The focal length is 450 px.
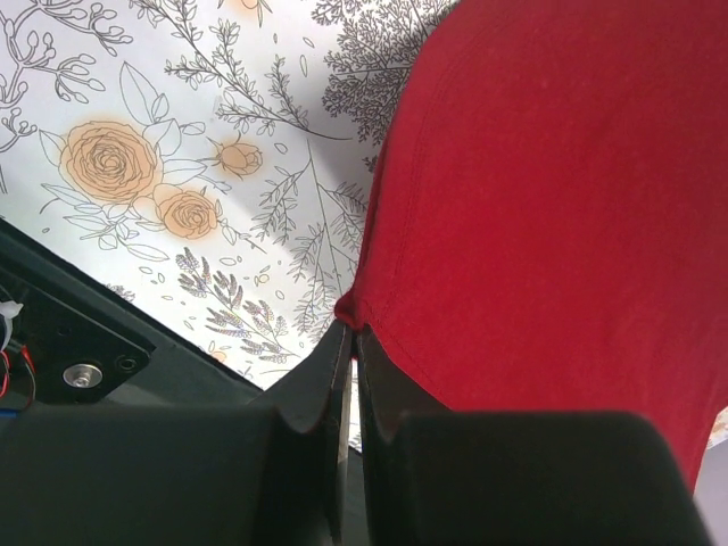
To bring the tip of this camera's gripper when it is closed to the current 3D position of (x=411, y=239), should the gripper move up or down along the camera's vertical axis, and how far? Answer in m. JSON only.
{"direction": "up", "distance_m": 0.038}

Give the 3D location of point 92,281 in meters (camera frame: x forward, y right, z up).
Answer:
(0.231, -0.137, -0.002)

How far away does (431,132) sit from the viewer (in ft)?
0.720

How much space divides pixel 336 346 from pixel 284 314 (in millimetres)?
170

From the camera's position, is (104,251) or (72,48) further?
(104,251)

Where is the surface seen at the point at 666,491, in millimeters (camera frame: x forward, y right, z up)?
(30, 21, -15)

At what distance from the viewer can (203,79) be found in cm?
18.9

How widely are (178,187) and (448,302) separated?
16.1 cm

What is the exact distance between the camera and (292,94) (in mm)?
203

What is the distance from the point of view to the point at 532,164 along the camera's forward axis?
9.65 inches

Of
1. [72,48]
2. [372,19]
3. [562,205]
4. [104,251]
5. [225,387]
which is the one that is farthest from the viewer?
[225,387]

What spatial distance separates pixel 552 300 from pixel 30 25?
297 millimetres

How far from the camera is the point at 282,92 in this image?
0.660ft

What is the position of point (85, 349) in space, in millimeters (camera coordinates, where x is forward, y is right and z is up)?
(250, -152, -41)

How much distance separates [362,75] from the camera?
8.12 inches

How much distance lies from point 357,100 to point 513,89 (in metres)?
0.080

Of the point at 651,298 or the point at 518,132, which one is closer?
the point at 518,132

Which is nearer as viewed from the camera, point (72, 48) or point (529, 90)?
point (72, 48)

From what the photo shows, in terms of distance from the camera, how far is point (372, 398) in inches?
3.25

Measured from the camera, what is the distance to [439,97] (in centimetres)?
21.3

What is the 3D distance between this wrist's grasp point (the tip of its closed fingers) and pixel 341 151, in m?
0.112

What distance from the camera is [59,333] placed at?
23.9 cm

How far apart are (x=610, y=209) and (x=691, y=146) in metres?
0.058

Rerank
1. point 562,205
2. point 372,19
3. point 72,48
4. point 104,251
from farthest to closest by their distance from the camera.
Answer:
point 562,205, point 104,251, point 372,19, point 72,48

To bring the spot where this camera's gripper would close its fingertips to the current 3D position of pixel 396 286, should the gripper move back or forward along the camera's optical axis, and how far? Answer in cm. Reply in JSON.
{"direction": "forward", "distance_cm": 10.3}

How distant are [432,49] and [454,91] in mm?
22

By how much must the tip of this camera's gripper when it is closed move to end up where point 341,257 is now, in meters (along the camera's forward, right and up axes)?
(0.117, -0.007, 0.030)
